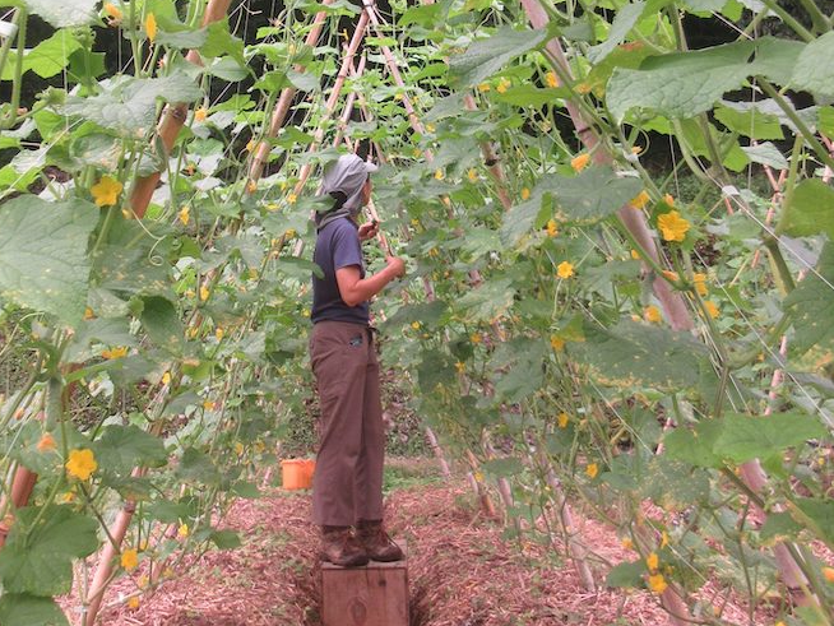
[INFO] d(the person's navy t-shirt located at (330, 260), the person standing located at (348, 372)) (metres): 0.45
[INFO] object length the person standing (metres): 1.65
